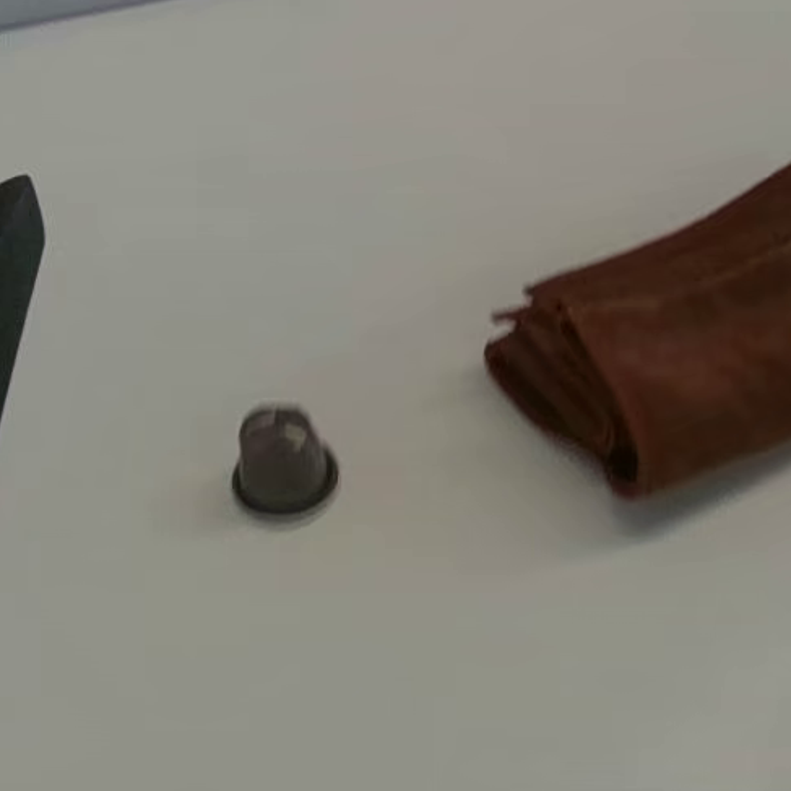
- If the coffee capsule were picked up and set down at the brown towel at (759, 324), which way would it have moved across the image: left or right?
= right
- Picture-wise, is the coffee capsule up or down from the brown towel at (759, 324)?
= down
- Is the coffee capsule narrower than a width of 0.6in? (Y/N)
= N
